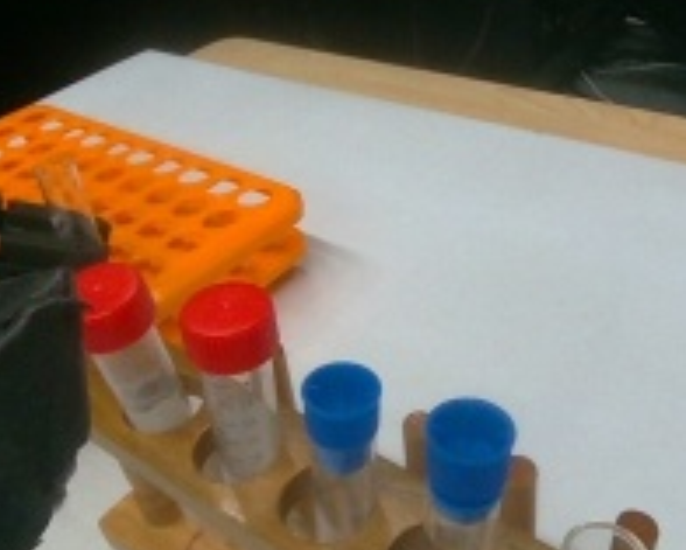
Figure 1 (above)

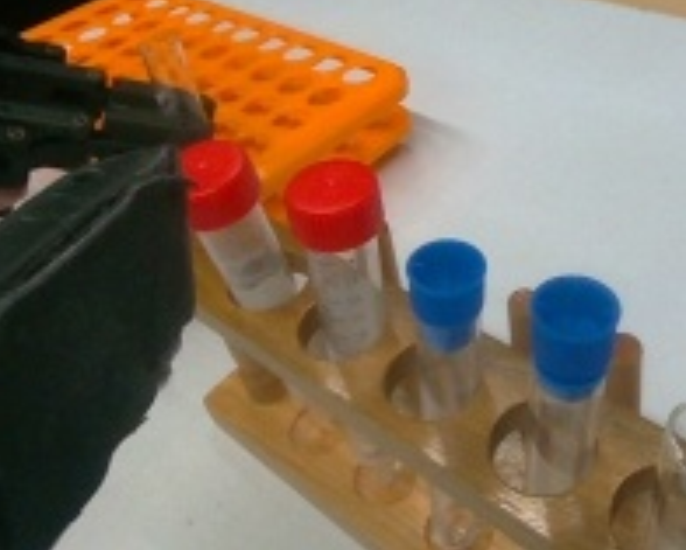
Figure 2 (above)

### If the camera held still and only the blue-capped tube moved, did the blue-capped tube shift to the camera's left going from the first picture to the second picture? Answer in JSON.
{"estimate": "no"}

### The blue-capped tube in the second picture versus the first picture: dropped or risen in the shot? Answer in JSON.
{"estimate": "risen"}

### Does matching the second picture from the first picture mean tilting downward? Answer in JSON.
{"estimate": "yes"}

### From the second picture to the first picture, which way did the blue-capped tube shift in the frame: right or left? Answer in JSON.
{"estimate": "left"}

